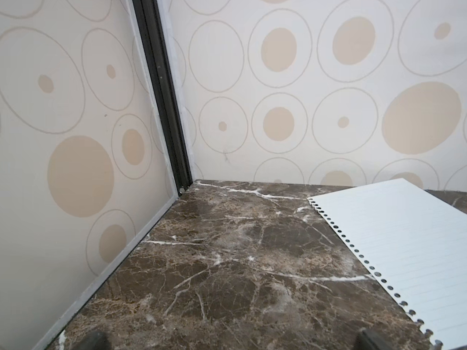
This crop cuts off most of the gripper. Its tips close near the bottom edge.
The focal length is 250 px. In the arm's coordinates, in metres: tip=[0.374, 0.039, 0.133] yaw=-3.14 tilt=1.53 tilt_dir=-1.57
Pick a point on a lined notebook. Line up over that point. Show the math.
Lined notebook: pixel (462, 277)
Going straight down, the gripper lands: below the image
Gap right in the image ≈ 0.231 m
Gap up in the image ≈ 0.130 m
Image right, in the arm's axes = (cos(yaw), sin(yaw)) = (cos(-3.14), sin(-3.14)) = (-1.000, -0.002)
Image up, in the arm's axes = (-sin(yaw), cos(yaw)) = (0.002, -1.000)
Move = gap right × image right + gap up × image up = 0.231 × (-1.000, -0.002) + 0.130 × (0.002, -1.000) = (-0.231, -0.130) m
New position = tip + move = (0.374, 0.039) + (-0.231, -0.130) = (0.143, -0.091) m
Length of the move = √((-0.231)² + (-0.130)²) = 0.265 m
Lined up to begin with (within 0.02 m)? 0.265 ≥ 0.02, so no
